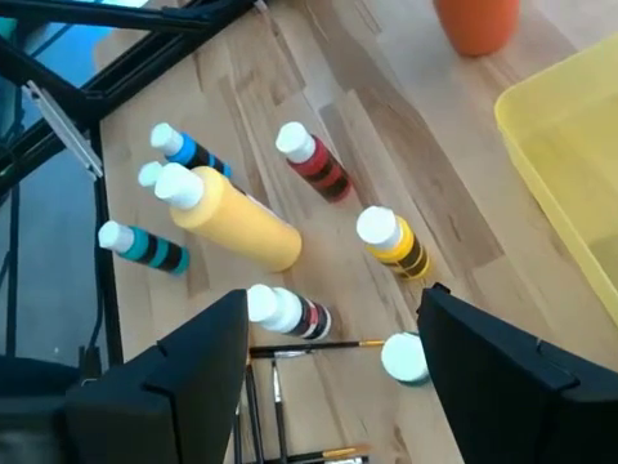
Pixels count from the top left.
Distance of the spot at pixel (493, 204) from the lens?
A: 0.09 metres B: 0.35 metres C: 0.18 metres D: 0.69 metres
B
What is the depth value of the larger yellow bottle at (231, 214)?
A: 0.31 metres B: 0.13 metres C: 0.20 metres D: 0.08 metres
A
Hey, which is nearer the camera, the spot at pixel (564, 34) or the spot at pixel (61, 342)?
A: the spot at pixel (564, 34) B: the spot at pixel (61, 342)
A
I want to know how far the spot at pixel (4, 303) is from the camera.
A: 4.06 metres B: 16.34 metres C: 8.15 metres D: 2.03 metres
D
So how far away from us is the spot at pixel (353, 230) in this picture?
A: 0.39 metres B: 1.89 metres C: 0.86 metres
A
